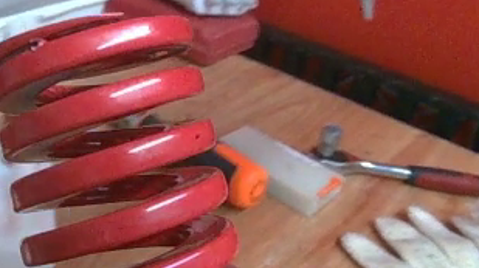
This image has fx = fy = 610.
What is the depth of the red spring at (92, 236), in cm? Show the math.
Physical span ≈ 2.7 cm
Endpoints: (22, 252), (213, 210)
Span in pixels = √((213 − 22)² + (252 − 210)²) = 196 px
Distance = focal length × physical span / span in pixels = 610 × 2.7 / 196 = 8.4 cm
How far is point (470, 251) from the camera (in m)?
0.410
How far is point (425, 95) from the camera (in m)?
0.656
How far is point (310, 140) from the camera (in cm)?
55.6
